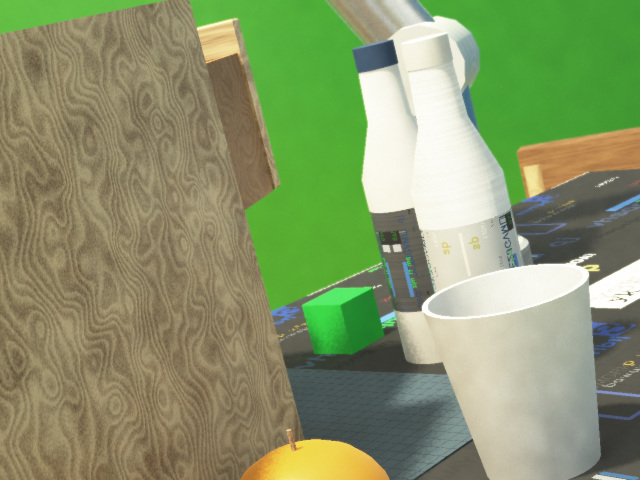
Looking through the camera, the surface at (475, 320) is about 657 millimeters away.
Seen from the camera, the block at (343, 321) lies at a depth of 1007 millimeters.
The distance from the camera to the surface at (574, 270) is 705 millimeters.
